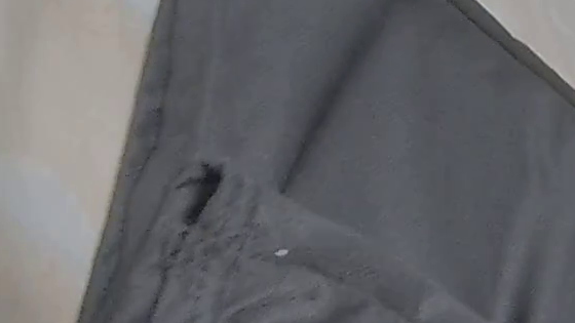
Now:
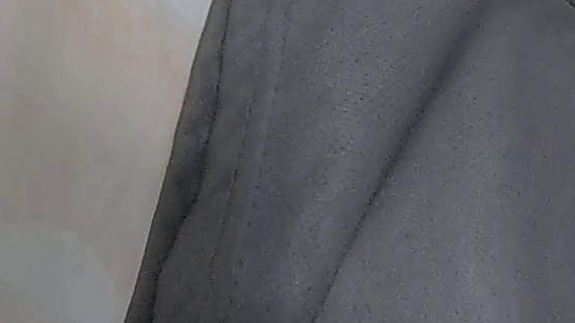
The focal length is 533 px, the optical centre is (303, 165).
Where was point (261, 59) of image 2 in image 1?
[205, 39]
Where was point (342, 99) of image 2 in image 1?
[273, 73]
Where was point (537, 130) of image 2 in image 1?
[439, 112]
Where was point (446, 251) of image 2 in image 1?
[368, 202]
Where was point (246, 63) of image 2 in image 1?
[193, 41]
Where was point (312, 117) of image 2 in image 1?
[249, 84]
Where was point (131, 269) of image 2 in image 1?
[103, 200]
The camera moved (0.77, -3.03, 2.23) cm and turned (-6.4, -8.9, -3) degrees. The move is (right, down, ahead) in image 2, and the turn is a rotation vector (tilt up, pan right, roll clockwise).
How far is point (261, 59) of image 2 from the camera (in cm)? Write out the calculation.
Same point in image 1: (205, 39)
Lens distortion: small
Without the rotation = (205, 39) rotated by (6.4, 8.9, 3) degrees = (295, -26)
Parallax in y = -26 - 59 = -85 px
Pixels from centre = -26 - 165 = -191 px
Depth = (focal length * move down - pixels from centre * move ahead) / parallax = (533 * (-3.03) - (-191) * 2.23) / (-85) = (-1614.99 - (-425.93)) / (-85) = -1189.06 / (-85) = 14.0 cm
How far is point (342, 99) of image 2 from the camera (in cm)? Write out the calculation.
Same point in image 1: (273, 73)
Lens distortion: small
Without the rotation = (273, 73) rotated by (6.4, 8.9, 3) degrees = (363, 10)
Parallax in y = 10 - 99 = -89 px
Pixels from centre = 10 - 165 = -155 px
Depth = (focal length * move down - pixels from centre * move ahead) / parallax = (533 * (-3.03) - (-155) * 2.23) / (-89) = (-1614.99 - (-345.65)) / (-89) = -1269.34 / (-89) = 14.3 cm
